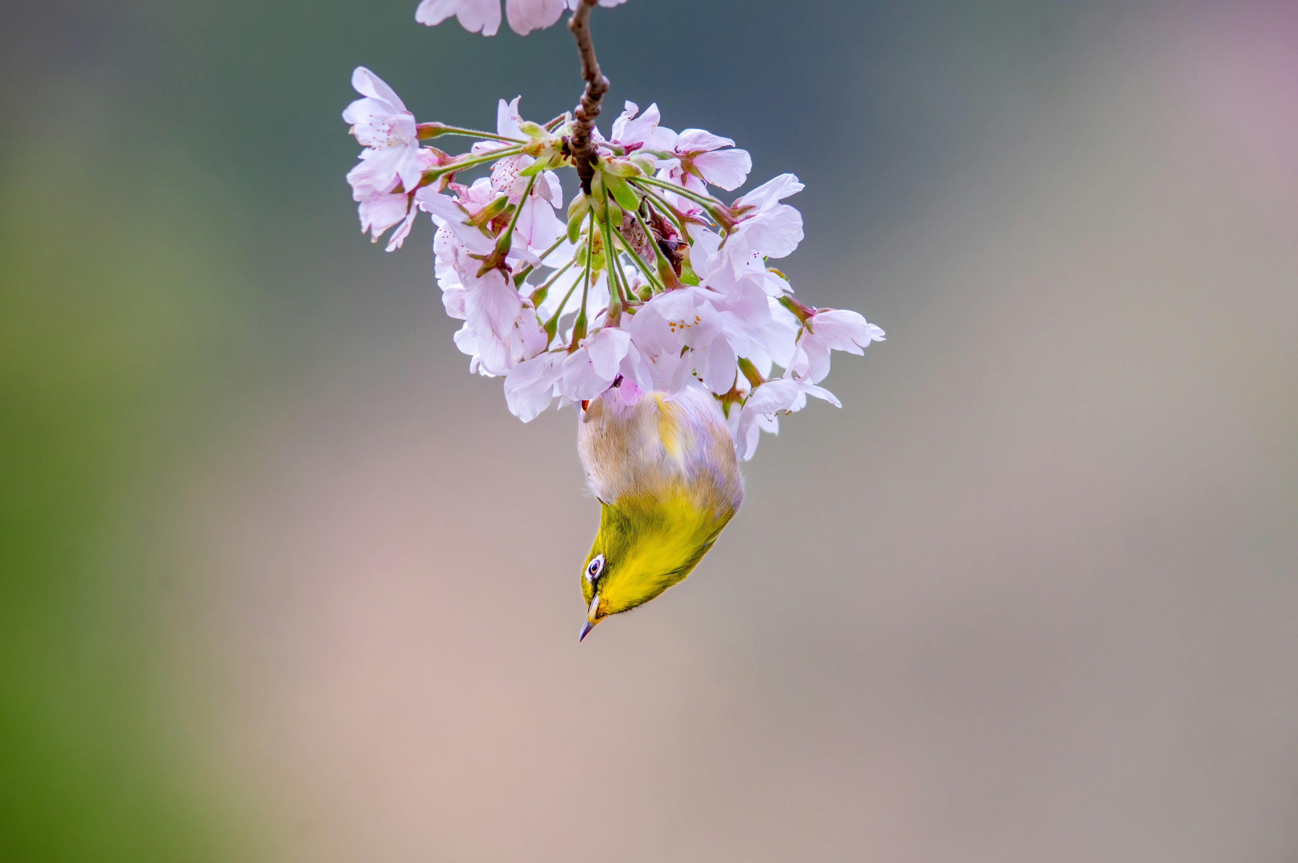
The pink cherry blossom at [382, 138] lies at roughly 0.21 metres from the camera.
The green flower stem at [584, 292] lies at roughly 0.22 metres from the camera.
